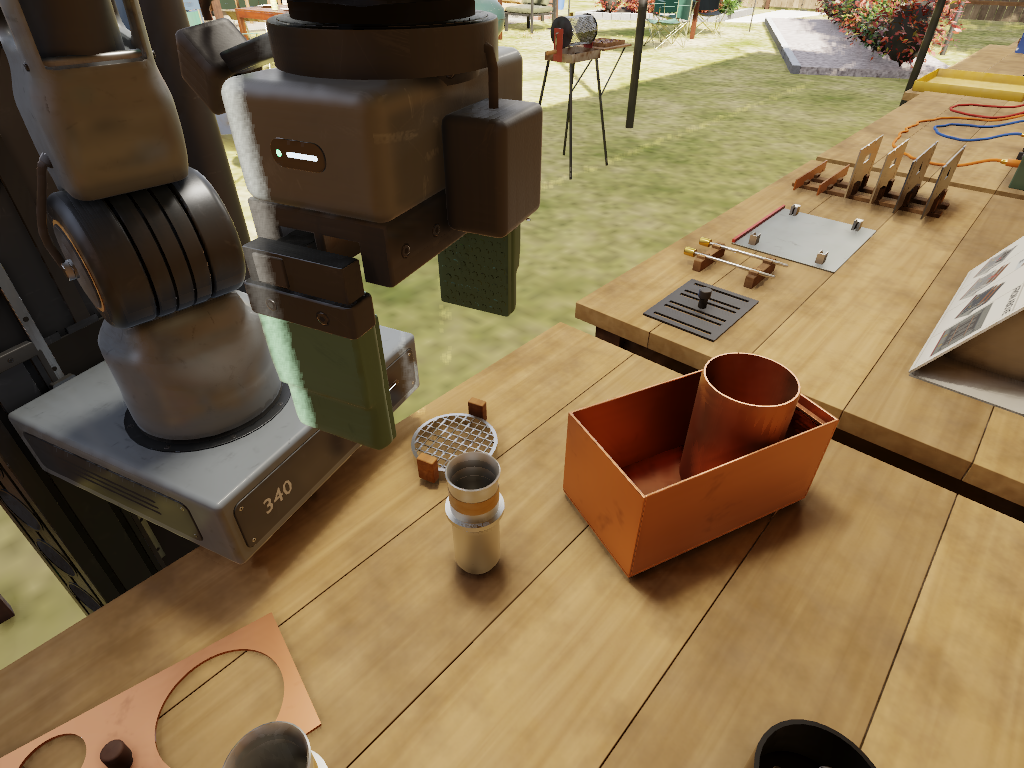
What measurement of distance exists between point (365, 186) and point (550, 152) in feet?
15.698

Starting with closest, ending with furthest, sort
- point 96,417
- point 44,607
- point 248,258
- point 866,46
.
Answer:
point 248,258 < point 96,417 < point 44,607 < point 866,46

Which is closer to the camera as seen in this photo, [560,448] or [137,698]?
[137,698]

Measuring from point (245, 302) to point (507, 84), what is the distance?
43.9 centimetres

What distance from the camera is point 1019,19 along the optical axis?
11.942 metres

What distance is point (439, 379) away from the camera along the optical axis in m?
2.196

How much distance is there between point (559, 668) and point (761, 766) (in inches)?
6.57

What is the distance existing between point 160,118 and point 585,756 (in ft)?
1.892

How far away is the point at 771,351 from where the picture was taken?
86.9 cm

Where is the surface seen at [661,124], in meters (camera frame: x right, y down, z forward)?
(1.354, -2.350, 5.308)

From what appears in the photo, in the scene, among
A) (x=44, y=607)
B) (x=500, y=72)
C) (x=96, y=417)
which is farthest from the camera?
(x=44, y=607)

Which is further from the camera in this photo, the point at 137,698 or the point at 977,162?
the point at 977,162

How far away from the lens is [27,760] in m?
0.452

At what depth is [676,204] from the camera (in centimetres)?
367.3

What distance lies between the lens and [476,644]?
1.727ft

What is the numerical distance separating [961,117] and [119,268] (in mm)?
2558

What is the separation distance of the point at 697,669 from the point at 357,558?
1.113 ft

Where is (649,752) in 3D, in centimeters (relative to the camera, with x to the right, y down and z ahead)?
(10.7, 28.7, 45.6)

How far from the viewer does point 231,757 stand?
342 mm

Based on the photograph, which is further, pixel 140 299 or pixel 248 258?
pixel 140 299

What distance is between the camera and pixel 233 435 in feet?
1.811

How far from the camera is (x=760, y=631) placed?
53.6 centimetres

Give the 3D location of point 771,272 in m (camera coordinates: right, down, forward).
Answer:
(0.476, -0.204, 1.075)
